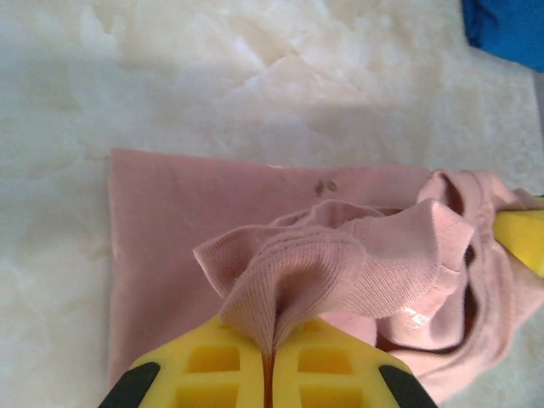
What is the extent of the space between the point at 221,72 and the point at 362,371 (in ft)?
0.587

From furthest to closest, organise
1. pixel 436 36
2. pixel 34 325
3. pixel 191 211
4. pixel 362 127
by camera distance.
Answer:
pixel 436 36
pixel 362 127
pixel 191 211
pixel 34 325

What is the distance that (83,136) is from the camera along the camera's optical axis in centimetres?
15.3

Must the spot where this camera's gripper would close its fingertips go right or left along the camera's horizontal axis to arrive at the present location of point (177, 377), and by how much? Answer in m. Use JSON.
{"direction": "left", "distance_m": 0.017}

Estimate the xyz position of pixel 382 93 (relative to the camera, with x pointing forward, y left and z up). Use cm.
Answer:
(28.2, -9.9, 9.6)

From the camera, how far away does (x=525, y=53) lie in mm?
402

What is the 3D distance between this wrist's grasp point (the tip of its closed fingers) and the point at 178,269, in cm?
8.3

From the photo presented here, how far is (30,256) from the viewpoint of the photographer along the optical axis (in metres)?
0.138

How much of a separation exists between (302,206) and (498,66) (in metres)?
0.396

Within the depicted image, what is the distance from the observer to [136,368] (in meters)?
0.063

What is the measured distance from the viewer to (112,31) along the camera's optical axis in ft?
0.535

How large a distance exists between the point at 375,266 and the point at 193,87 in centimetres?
14.9

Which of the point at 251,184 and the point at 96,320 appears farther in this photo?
the point at 251,184

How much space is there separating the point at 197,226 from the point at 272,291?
0.108 metres

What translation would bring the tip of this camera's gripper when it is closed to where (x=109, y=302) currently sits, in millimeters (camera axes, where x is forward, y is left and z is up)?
(60, 74, -10)

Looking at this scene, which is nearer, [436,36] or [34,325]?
[34,325]

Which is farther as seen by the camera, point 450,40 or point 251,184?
point 450,40

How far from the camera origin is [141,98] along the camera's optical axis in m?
0.169

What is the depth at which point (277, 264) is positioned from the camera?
6.9cm

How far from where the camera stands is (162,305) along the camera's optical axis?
0.523 ft

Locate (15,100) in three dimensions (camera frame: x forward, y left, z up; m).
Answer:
(0.139, 0.106, 0.045)

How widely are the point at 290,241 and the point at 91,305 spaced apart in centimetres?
11.9

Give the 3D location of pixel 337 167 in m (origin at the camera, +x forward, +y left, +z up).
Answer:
(0.234, -0.050, 0.027)

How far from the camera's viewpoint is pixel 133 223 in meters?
0.159

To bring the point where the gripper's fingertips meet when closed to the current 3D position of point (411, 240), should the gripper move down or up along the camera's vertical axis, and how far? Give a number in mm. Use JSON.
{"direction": "up", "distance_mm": 26}

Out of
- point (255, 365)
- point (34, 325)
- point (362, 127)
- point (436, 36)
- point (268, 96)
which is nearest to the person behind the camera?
point (255, 365)

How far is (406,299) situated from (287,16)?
0.214 m
